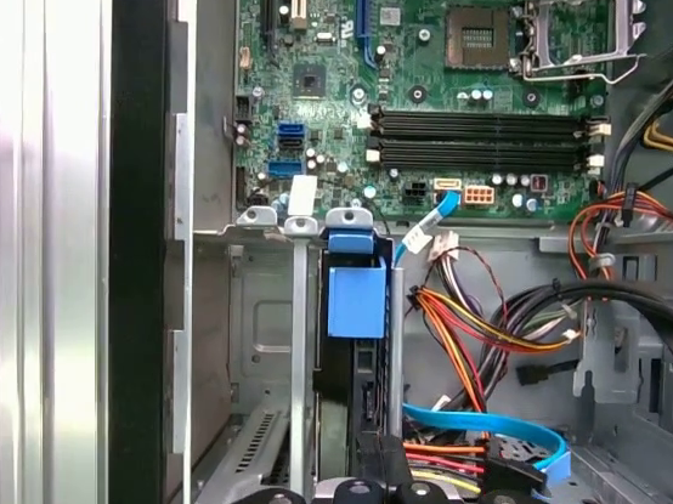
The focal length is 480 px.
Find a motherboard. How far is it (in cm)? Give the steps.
Position in the image: (384, 86)
Edge pixels: (237, 95), (604, 98)
Apparent size = sqrt((604 - 237)^2 + (98 - 95)^2) = 367 px
Real size ≈ 23.8 cm
Depth = focal length * real size / apparent size = 480 * 23.8 / 367 = 31.1 cm
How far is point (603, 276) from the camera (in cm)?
29.8
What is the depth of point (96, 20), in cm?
33.2
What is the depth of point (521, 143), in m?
0.311
